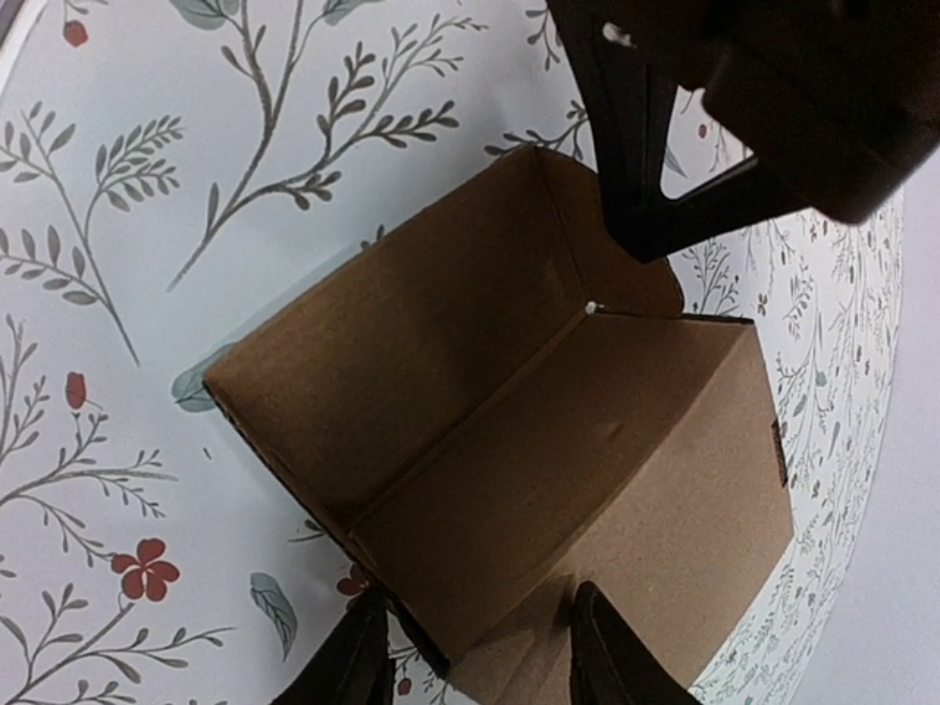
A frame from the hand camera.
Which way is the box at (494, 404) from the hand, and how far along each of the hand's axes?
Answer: right 0.5 cm, then up 1.4 cm, then forward 5.8 cm
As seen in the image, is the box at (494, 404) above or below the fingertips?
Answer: above
